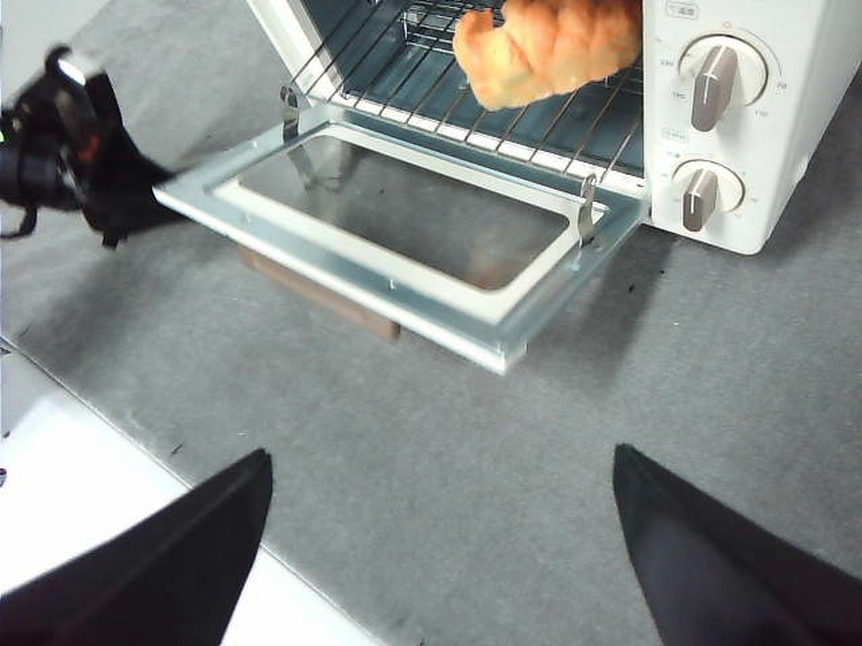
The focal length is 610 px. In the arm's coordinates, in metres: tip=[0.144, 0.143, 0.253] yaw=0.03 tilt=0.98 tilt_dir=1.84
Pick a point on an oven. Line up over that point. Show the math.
Oven: at (781, 150)
Spot straight below the gripper: (590, 614)
Gap right in the image ≈ 0.123 m
Gap up in the image ≈ 0.177 m
Image right, in the arm's axes = (cos(yaw), sin(yaw)) = (cos(0.03), sin(0.03)) = (1.000, 0.030)
Image up, in the arm's axes = (-sin(yaw), cos(yaw)) = (-0.030, 1.000)
Move = gap right * image right + gap up * image up = 0.123 * (1.000, 0.030) + 0.177 * (-0.030, 1.000) = (0.118, 0.181) m
Goal = tip + move = (0.144, 0.143) + (0.118, 0.181) = (0.262, 0.324) m
Length of the move = sqrt(0.118^2 + 0.181^2) = 0.216 m
Lined up before moving (within 0.02 m)? 0.216 >= 0.02, so no
